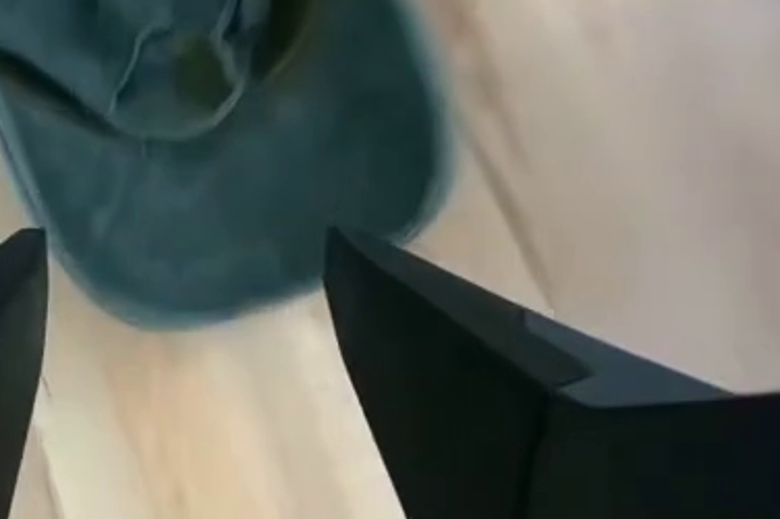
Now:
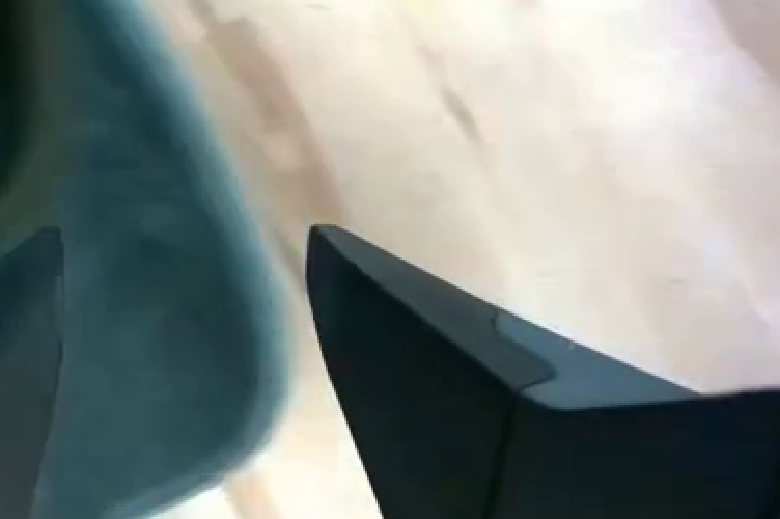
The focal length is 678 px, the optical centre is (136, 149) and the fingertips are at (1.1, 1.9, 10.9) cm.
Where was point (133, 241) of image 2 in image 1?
[360, 96]
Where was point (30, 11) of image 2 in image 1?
out of view
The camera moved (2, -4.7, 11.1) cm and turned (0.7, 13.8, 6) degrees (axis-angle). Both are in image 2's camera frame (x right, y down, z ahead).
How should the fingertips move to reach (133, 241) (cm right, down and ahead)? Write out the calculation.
Match in image 1: (360, 96)
Lens distortion: small
With the camera's turn undone = (360, 96) rotated by (-0.7, -13.8, -6) degrees = (183, 93)
Disparity in y = 93 - 241 = -148 px
Pixels from centre = 93 - 149 = -56 px
Depth = (focal length * move down - pixels from centre * move ahead) / disparity = (678 * (-4.7) - (-56) * 11.1) / (-148) = (-3186.6 - (-621.6)) / (-148) = -2565 / (-148) = 17.3 cm
Right of the camera = (x - centre x) * depth / focal length = (133 - 136) * 17.3 / 678 = -0.1 cm
Down from the camera = (y - centre y) * depth / focal length = (241 - 149) * 17.3 / 678 = 2.3 cm
From the fingertips = (right, down, depth) - fingertips = (-0.1, 2.3, 17.3) - (1.1, 1.9, 10.9) = (-1.2, 0.4, 6.4) cm
If I closed now, would that point be between the fingertips? no
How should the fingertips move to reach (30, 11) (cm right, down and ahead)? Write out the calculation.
Match in image 1: out of view, so can't triangulate
Depth by eye: about 17.0 cm
Right of the camera = (x - centre x) * depth / focal length = (30 - 136) * 17.0 / 678 = -2.7 cm
Down from the camera = (y - centre y) * depth / focal length = (11 - 149) * 17.0 / 678 = -3.5 cm
From the fingertips = (right, down, depth) - fingertips = (-2.7, -3.5, 17.0) - (1.1, 1.9, 10.9) = (-3.8, -5.4, 6.1) cm
If I closed now, would that point be between the fingertips? no
